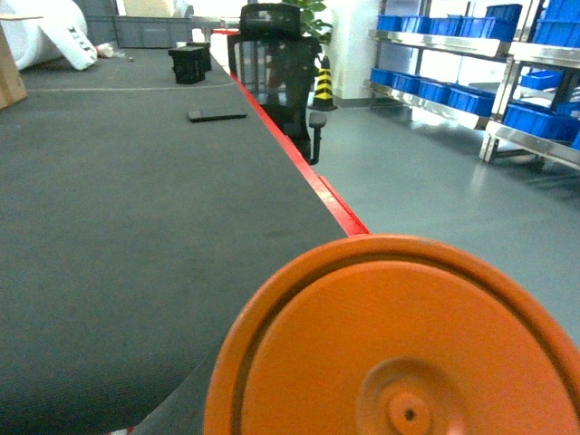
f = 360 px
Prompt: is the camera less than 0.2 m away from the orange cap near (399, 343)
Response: Yep.

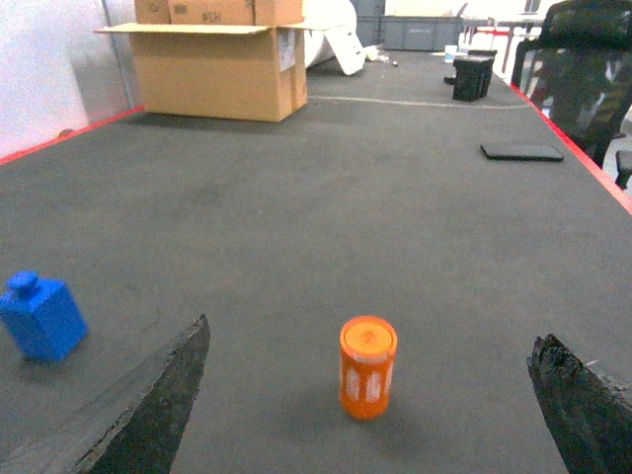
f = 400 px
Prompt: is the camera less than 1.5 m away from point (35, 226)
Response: Yep.

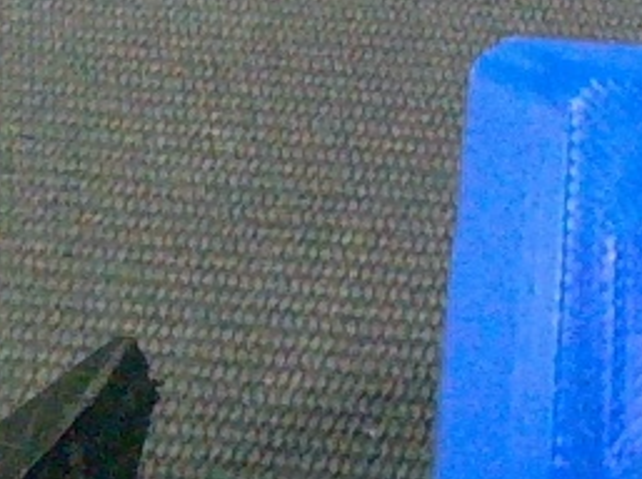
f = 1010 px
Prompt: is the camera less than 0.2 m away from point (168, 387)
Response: Yep.

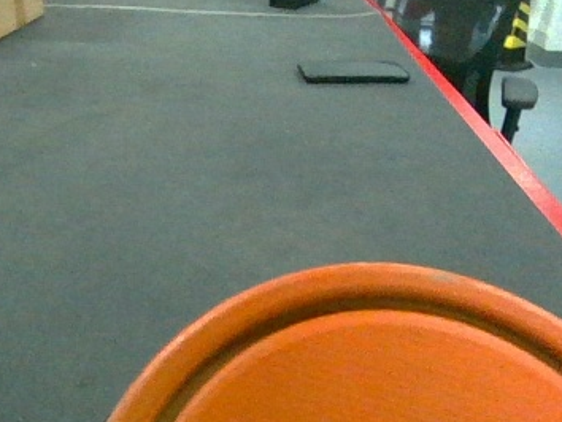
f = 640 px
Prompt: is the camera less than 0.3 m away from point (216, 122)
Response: Nope.

